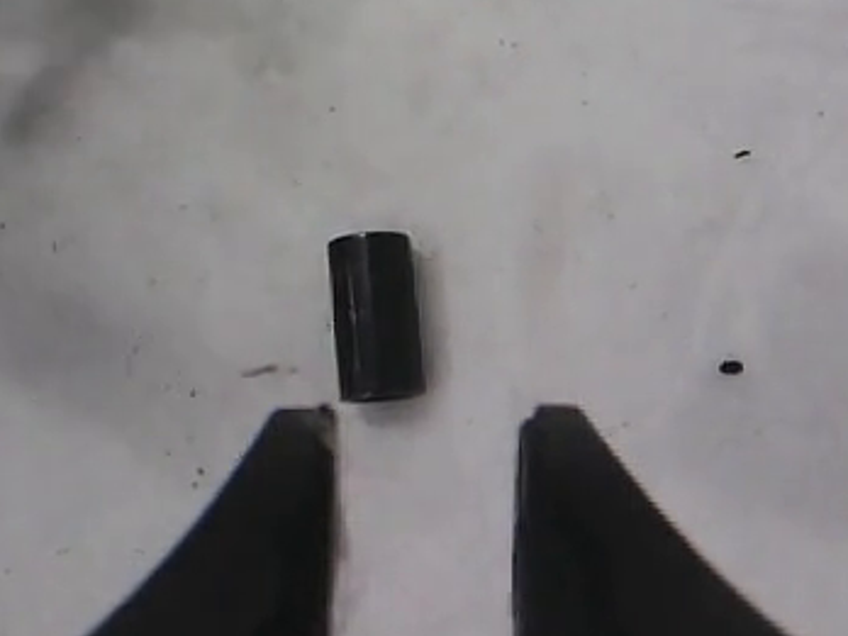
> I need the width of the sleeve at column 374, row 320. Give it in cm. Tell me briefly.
The sleeve at column 374, row 320: about 1.8 cm.
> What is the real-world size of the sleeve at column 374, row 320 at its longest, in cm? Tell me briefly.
I make the sleeve at column 374, row 320 about 3.5 cm.
